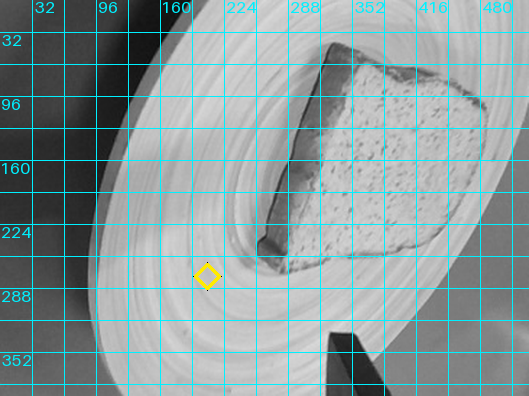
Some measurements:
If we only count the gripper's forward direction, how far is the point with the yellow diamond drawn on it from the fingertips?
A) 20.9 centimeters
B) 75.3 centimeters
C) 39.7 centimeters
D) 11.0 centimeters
D
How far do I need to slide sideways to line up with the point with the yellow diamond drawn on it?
Right by 1.5 centimeters.
